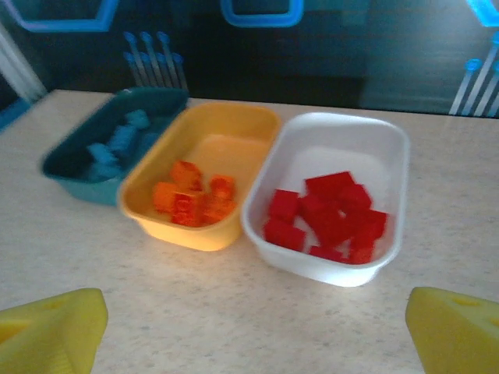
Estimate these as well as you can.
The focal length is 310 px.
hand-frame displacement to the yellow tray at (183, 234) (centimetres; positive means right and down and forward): (-8, 13, 22)
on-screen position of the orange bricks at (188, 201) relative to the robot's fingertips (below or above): above
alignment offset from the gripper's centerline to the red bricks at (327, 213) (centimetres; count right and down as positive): (9, 11)
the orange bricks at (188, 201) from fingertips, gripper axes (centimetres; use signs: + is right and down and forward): (-8, 11, 26)
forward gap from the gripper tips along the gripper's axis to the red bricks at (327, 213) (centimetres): 24
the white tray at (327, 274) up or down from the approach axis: down
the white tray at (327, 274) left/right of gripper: right
